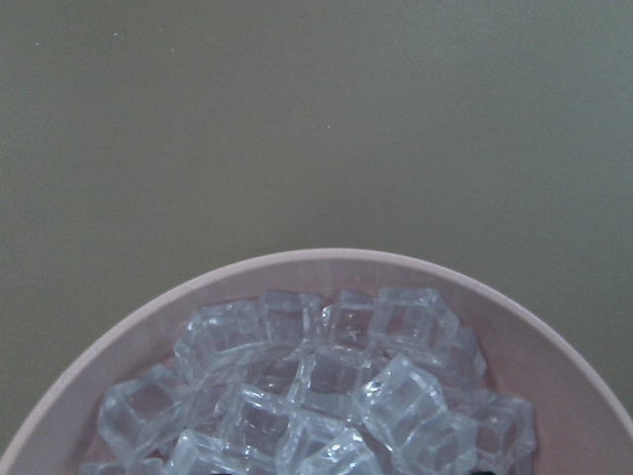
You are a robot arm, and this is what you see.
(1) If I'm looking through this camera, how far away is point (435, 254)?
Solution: The distance from the camera to point (435, 254) is 24.5 centimetres.
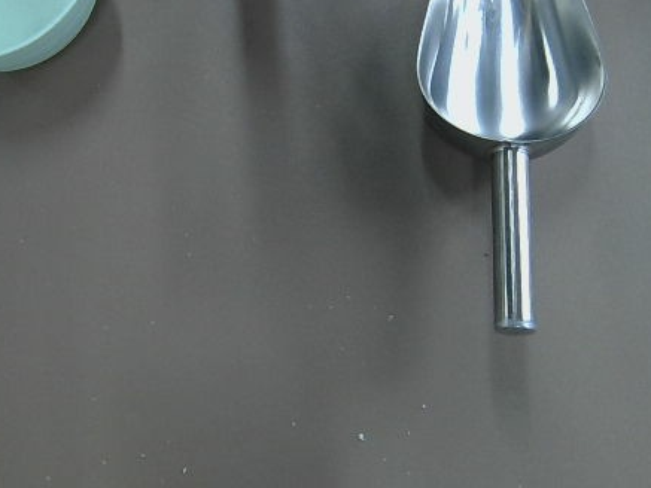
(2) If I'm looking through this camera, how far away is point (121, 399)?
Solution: The distance from the camera to point (121, 399) is 38.1 centimetres.
